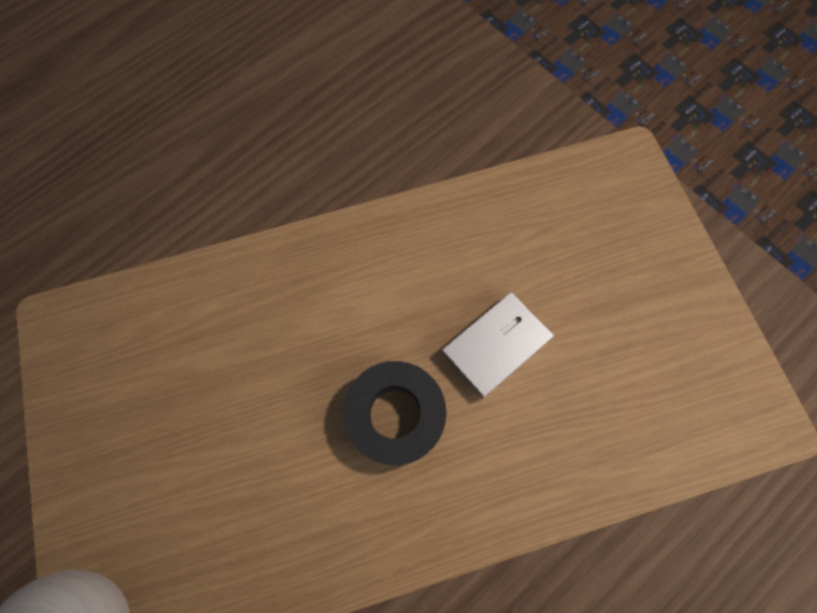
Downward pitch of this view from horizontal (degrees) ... 71
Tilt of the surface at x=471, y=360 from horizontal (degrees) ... 0
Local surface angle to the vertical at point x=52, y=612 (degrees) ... 47
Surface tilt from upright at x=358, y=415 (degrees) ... 90
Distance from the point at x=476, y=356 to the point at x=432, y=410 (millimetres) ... 47
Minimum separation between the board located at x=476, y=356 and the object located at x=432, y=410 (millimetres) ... 18
